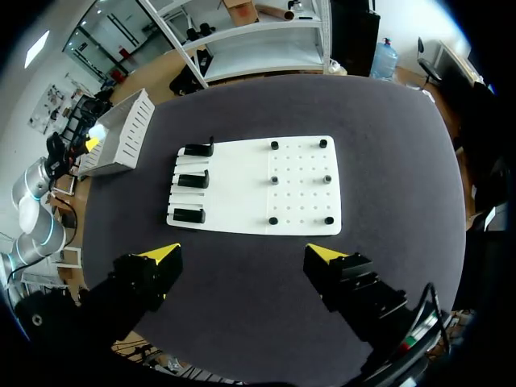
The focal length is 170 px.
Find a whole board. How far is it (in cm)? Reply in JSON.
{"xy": [298, 197], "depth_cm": 24.3}
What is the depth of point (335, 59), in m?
1.090
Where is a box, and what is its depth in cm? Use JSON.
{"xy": [122, 133], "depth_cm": 31.9}
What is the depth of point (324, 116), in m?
0.274
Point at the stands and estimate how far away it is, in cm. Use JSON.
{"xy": [192, 180], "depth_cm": 27.8}
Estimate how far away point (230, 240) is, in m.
0.261
